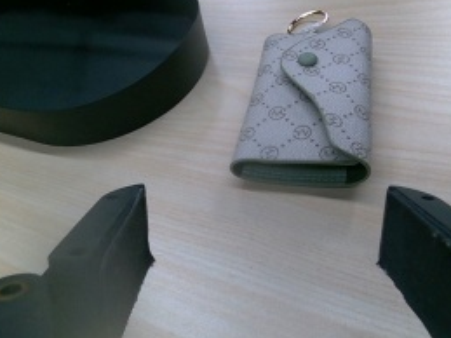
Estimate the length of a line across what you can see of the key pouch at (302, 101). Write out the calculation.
Real size ≈ 5.9 cm
Opposite edges: (251, 99), (369, 105)
Size in pixels = sqrt((369 - 251)^2 + (105 - 99)^2) = 118 px
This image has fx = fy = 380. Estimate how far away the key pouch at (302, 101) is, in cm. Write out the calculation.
Distance = focal length * real size / size in pixels = 380 * 5.9 / 118 = 19.0 cm
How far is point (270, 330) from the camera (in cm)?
14.7
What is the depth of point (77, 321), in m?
0.069
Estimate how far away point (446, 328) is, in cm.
7.6
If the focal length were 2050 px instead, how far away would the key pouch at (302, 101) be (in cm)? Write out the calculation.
Distance = focal length * real size / size in pixels = 2050 * 5.9 / 118 = 102.5 cm
